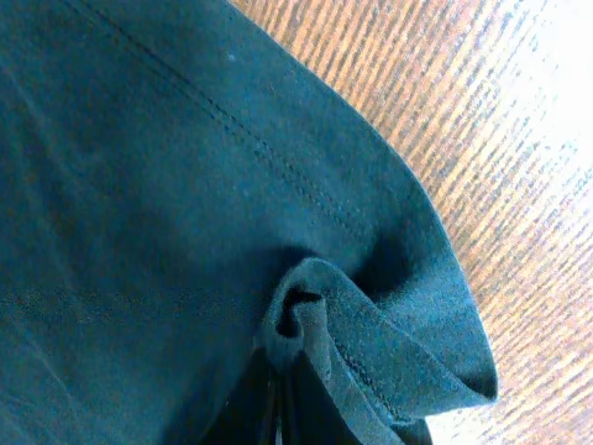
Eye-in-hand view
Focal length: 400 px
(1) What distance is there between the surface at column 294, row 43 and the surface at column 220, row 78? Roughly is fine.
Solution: 2 cm
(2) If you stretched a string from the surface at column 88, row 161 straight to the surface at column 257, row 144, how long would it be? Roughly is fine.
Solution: 6 cm
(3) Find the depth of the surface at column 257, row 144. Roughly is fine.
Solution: 11 cm
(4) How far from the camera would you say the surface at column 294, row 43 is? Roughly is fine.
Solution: 10 cm
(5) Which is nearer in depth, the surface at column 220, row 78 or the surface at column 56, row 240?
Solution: the surface at column 220, row 78
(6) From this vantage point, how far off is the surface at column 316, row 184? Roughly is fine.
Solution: 11 cm
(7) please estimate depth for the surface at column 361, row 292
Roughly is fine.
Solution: 11 cm
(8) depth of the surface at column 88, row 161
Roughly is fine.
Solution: 12 cm
